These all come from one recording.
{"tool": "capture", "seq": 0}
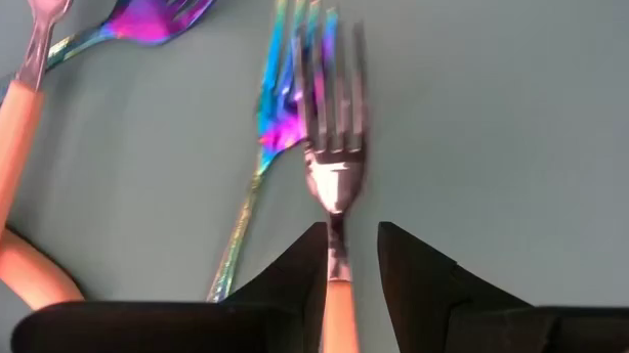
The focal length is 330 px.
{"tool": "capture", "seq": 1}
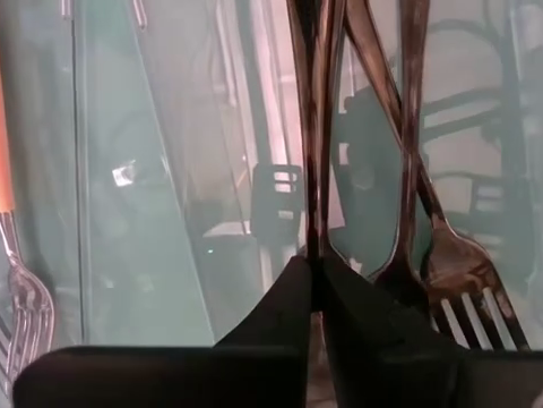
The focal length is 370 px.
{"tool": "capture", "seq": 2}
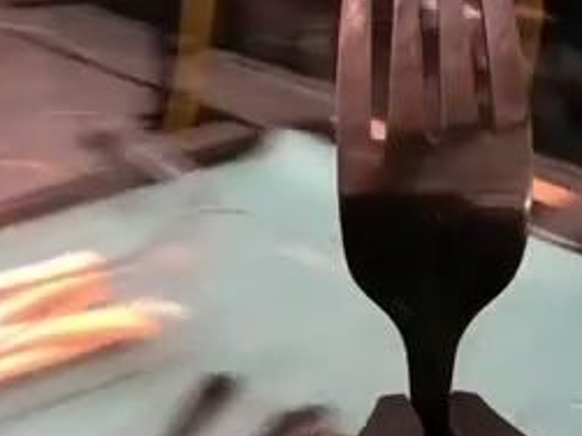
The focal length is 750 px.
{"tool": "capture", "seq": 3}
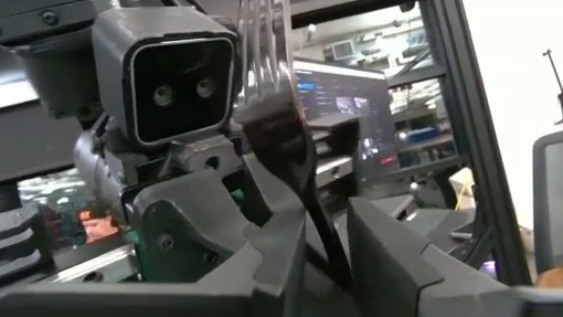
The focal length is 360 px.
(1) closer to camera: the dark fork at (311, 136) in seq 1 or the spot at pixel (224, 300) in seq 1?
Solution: dark fork at (311, 136) in seq 1
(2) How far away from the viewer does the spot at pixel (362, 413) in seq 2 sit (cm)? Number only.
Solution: 43.6
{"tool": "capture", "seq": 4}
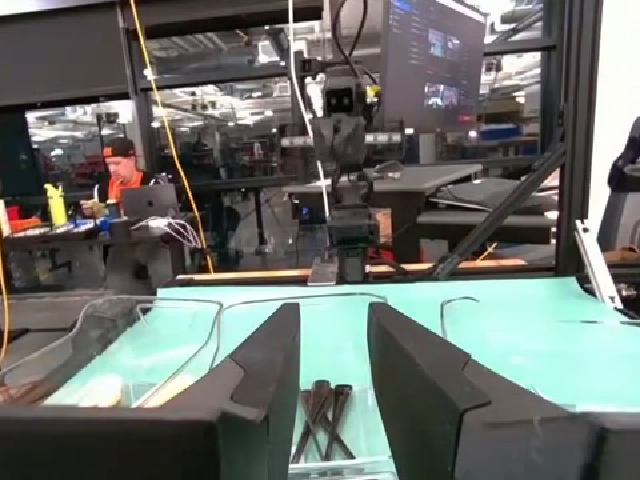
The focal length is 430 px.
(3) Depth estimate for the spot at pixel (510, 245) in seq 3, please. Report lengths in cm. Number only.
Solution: 48.8
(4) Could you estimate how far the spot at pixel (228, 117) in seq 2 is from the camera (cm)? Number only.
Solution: 361.6
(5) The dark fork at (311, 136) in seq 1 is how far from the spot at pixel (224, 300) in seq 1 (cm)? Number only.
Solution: 7.7
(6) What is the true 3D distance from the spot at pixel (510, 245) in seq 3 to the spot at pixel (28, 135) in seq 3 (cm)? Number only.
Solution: 386.8
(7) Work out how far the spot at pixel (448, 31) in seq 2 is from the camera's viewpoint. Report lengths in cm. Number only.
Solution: 10.5
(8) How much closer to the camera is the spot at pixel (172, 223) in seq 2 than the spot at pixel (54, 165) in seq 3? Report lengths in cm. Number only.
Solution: 266.6
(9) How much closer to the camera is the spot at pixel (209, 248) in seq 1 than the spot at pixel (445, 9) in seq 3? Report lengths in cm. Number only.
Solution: 34.4
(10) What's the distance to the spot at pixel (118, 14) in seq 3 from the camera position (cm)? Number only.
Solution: 14.7
